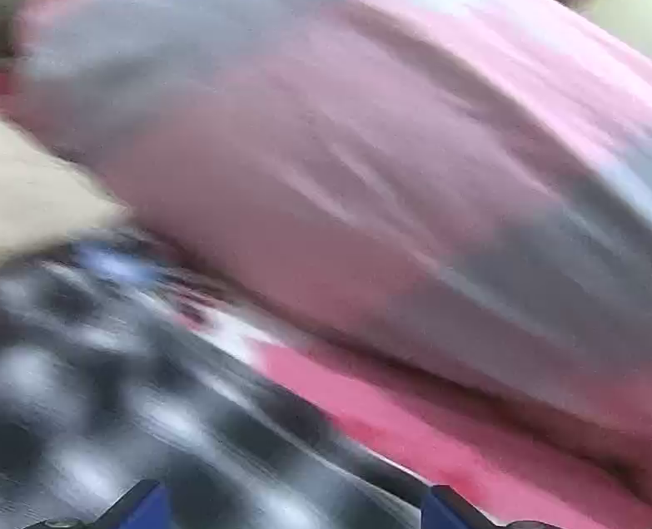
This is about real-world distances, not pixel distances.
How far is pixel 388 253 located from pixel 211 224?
0.380 feet

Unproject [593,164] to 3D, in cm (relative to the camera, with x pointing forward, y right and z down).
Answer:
(34.2, 15.6, -6.2)

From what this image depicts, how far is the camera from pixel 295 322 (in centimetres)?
41.1

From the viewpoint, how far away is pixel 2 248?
196mm

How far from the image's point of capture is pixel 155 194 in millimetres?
403

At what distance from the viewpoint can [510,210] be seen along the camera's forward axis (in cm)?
35.1

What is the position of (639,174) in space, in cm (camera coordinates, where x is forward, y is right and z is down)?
(34.4, 19.0, -6.0)

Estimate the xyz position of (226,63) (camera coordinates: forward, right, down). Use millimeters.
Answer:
(377, -61, -128)

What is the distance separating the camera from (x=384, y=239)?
367 millimetres

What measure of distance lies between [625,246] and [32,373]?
319 mm

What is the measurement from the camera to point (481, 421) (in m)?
0.431

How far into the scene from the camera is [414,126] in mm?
355

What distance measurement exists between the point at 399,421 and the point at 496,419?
11.8 cm

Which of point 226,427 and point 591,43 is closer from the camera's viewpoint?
point 226,427

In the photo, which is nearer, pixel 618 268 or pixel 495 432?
pixel 618 268

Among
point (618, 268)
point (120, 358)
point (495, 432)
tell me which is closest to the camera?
point (120, 358)

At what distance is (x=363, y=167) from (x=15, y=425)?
0.808 feet

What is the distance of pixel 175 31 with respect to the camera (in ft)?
1.277

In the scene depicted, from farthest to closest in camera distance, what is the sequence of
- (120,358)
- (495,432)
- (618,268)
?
(495,432), (618,268), (120,358)

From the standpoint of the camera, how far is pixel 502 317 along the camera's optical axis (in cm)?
37.2

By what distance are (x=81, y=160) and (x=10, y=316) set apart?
0.784 feet

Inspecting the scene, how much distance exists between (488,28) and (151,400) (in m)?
0.302

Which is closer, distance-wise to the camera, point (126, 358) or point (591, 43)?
point (126, 358)
